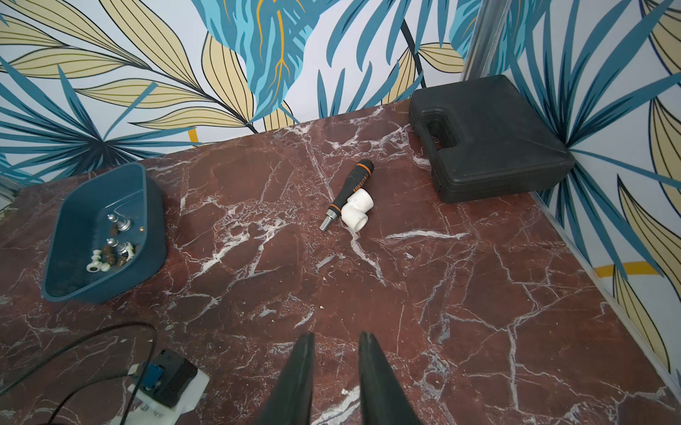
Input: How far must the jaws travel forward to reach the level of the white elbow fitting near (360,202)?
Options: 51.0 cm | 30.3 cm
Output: 30.3 cm
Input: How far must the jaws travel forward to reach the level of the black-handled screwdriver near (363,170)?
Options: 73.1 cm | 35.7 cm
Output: 35.7 cm
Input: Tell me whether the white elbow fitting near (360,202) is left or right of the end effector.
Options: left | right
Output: right
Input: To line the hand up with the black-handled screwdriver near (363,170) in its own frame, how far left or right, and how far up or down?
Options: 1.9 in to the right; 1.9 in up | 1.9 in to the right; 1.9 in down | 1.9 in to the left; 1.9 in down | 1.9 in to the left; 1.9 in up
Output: 1.9 in to the right; 1.9 in down
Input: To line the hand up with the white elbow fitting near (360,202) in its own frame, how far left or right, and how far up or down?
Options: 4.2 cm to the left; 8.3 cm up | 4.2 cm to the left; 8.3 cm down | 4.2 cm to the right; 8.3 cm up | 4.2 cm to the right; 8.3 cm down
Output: 4.2 cm to the right; 8.3 cm down
